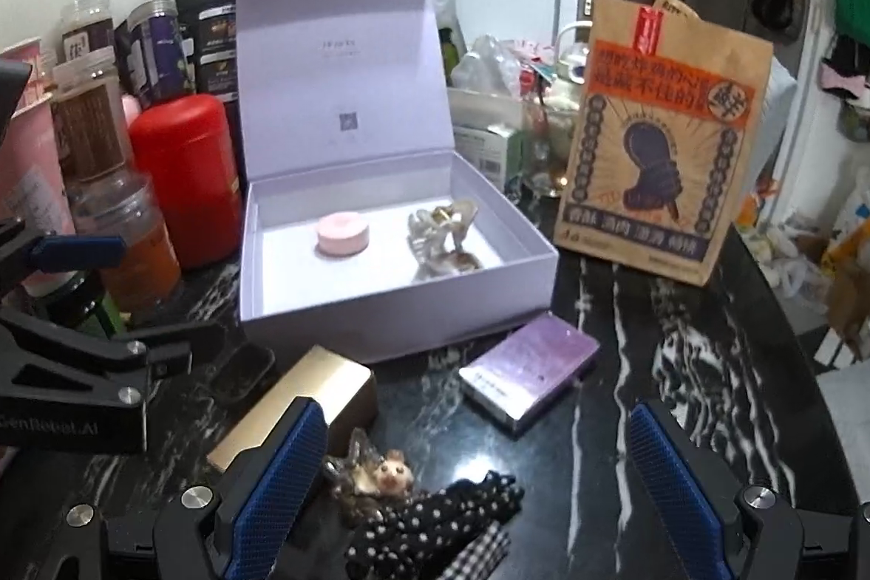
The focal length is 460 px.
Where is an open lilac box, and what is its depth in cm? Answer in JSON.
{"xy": [311, 320], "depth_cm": 26.9}
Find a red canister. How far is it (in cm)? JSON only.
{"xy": [189, 179], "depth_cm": 33.7}
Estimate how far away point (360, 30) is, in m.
0.429
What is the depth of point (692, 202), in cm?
35.7
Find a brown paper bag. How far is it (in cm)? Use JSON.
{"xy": [666, 150], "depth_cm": 34.8}
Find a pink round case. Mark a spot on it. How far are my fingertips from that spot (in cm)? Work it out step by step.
Where the fingertips would meet: pixel (483, 401), depth ~ 12.9 cm
Pink round case: pixel (342, 235), depth ~ 39.8 cm
Ahead = object depth - fingertip depth = 39.8 - 12.9 = 26.9 cm
Right of the fingertips ~ -12.5 cm
Down from the fingertips ~ -7.4 cm
Distance = sqrt(ahead**2 + right**2 + down**2) = sqrt(26.9**2 + (-12.5)**2 + (-7.4)**2) = 30.6 cm
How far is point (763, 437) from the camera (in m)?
0.257
